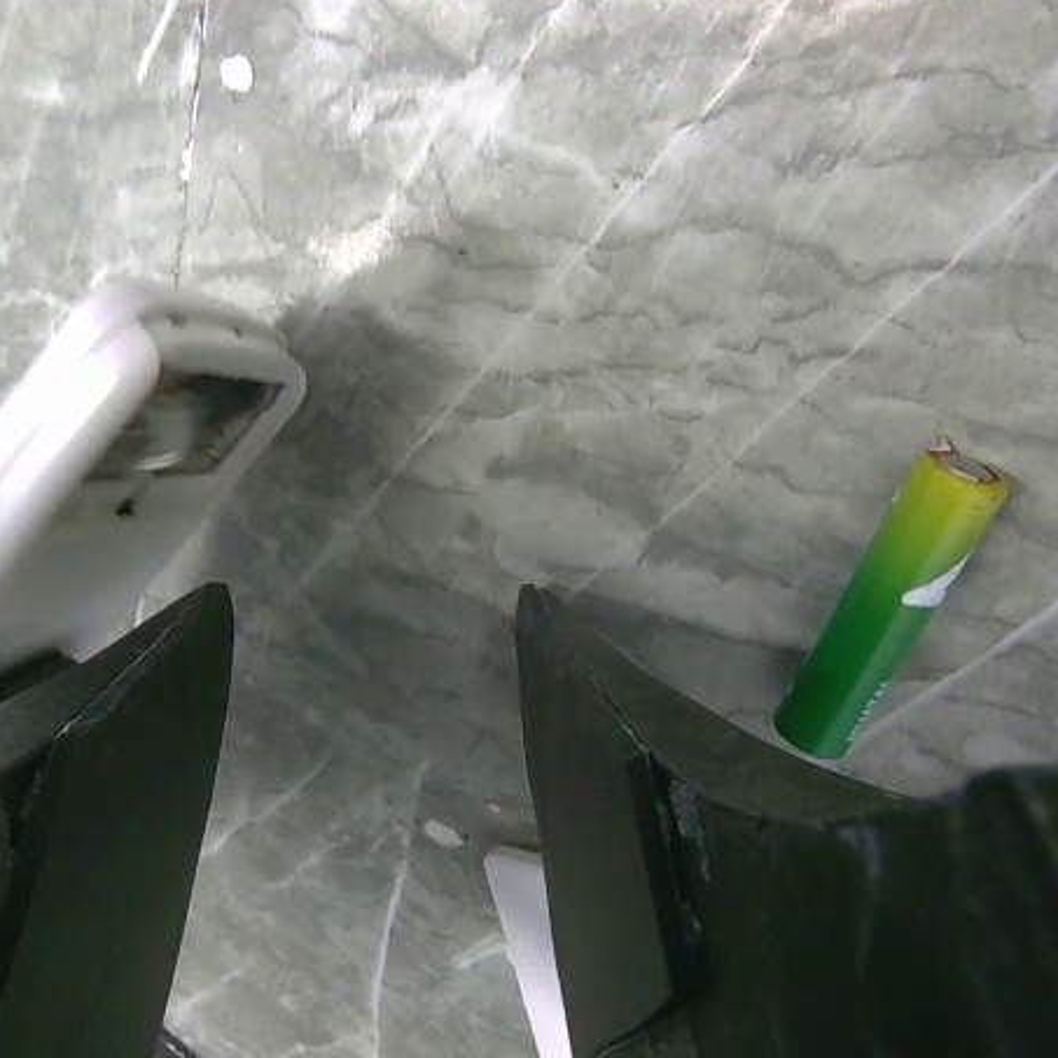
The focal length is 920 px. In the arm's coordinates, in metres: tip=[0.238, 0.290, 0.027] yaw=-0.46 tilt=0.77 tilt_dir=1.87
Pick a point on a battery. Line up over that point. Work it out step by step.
Battery: at (951, 498)
Going straight down, the gripper lands at: (424, 572)
Gap right in the picture: about 0.076 m
Gap up in the picture: about 0.031 m
Picture right, in the arm's axes = (cos(yaw), sin(yaw)) = (cos(-0.46), sin(-0.46)) = (0.896, -0.444)
Picture up, in the arm's axes = (-sin(yaw), cos(yaw)) = (0.444, 0.896)
Move = gap right * picture right + gap up * picture up = 0.076 * (0.896, -0.444) + 0.031 * (0.444, 0.896) = (0.082, -0.006) m
Goal = tip + move = (0.238, 0.290) + (0.082, -0.006) = (0.320, 0.284) m
Distance to move = sqrt(0.082^2 + (-0.006)^2) = 0.082 m
Lined up before the move (within 0.02 m)? 0.082 >= 0.02, so no
